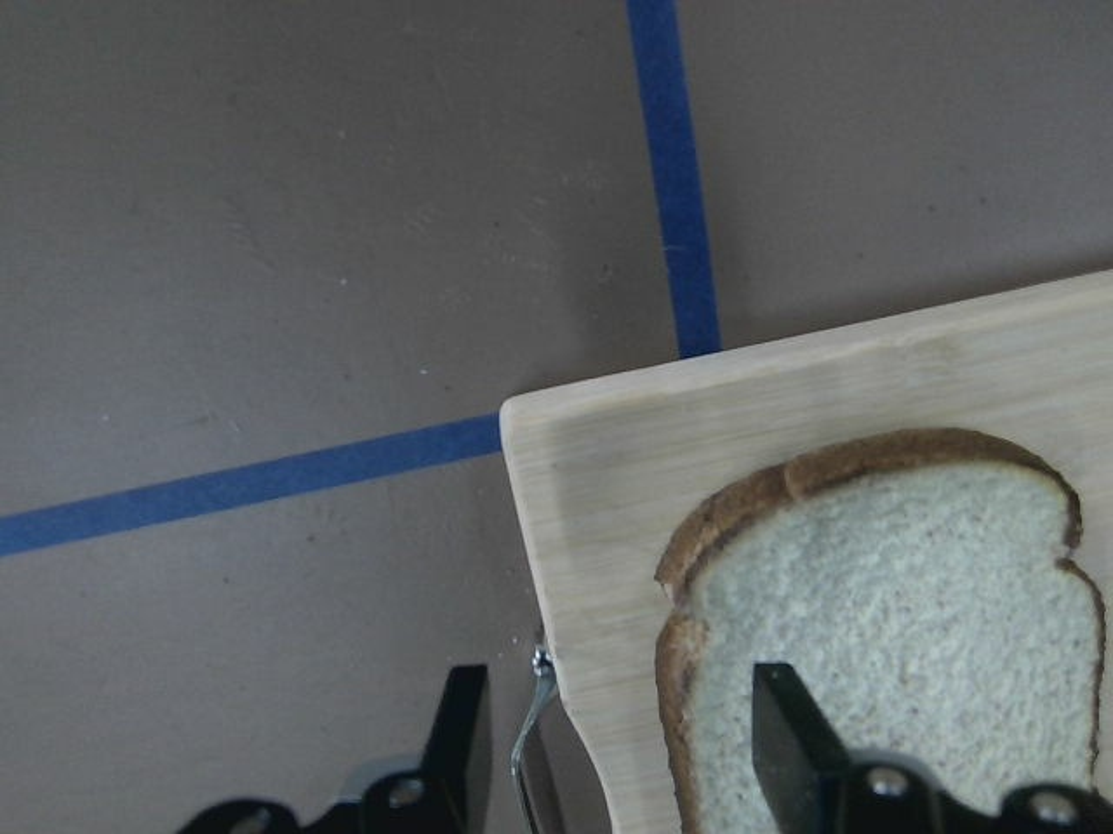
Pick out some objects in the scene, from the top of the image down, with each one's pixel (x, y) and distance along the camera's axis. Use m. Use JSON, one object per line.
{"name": "wooden cutting board", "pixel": [602, 471], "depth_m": 0.180}
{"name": "white bread slice", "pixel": [924, 586], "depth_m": 0.182}

